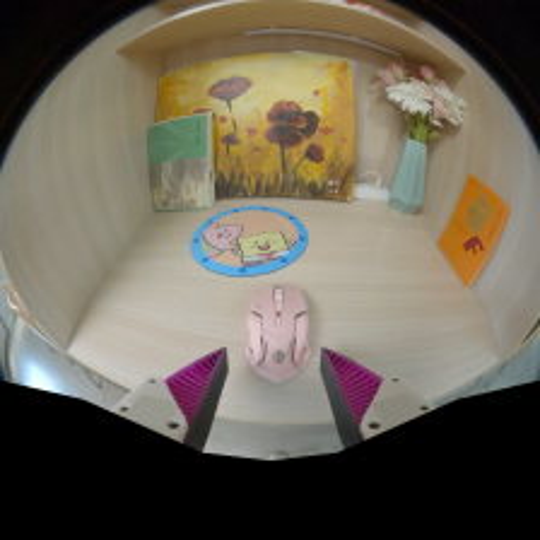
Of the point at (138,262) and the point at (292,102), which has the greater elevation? The point at (292,102).
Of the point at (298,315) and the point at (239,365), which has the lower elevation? The point at (239,365).
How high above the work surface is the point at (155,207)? 1.6 cm.
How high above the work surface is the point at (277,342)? 3.7 cm.
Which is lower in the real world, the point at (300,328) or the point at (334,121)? The point at (300,328).
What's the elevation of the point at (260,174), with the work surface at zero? 6.6 cm.
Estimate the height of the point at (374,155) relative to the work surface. 11.9 cm.
